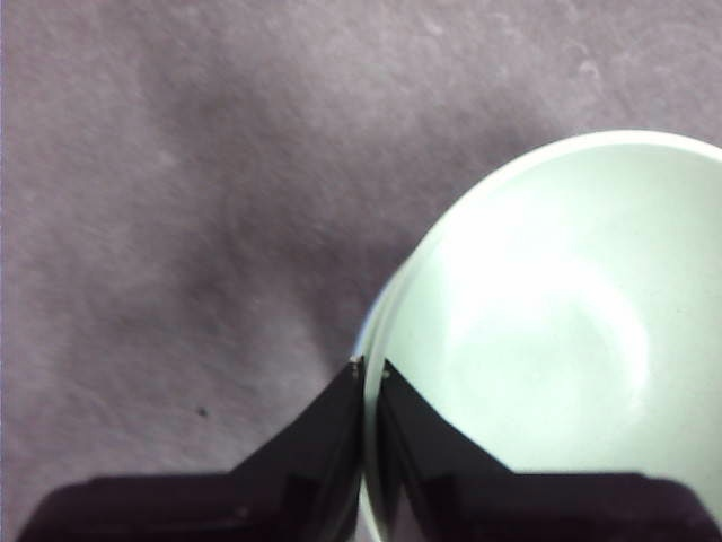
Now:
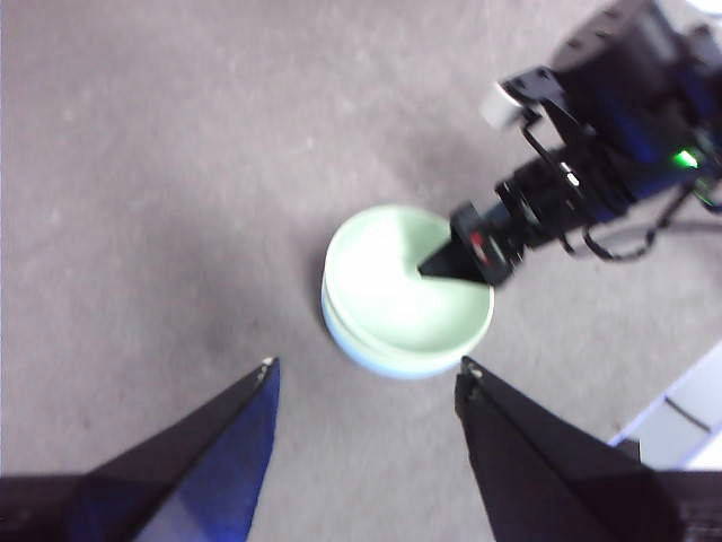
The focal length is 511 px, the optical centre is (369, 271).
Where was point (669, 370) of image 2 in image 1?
out of view
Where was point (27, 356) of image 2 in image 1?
out of view
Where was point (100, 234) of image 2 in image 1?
out of view
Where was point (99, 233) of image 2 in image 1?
out of view
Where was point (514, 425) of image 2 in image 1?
on the gripper
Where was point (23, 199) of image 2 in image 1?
out of view
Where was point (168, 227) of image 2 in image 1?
[10, 162]
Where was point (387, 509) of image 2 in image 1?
out of view
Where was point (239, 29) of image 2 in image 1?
out of view
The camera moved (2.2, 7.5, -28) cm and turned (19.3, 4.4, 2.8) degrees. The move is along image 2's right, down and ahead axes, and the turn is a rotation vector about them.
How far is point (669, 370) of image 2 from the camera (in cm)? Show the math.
Match in image 1: out of view, so can't triangulate
Estimated depth ~ 49.3 cm
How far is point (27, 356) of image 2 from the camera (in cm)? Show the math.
Match in image 1: out of view, so can't triangulate
Estimated depth ~ 41.0 cm
